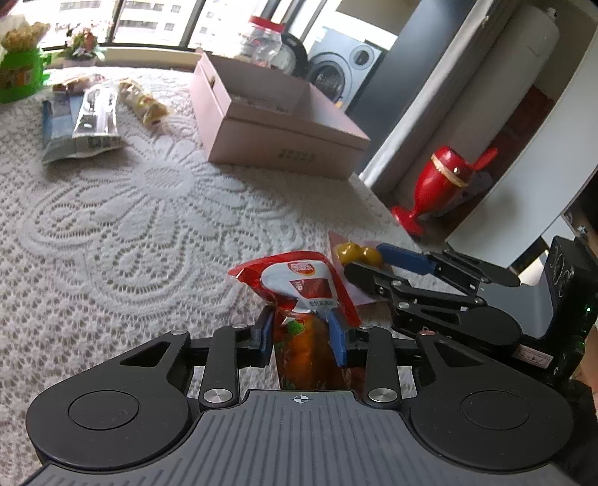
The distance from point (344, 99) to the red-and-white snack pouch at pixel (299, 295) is 178 centimetres.
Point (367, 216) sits 33 centimetres from the camera.
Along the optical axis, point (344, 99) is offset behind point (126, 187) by 142 centimetres.
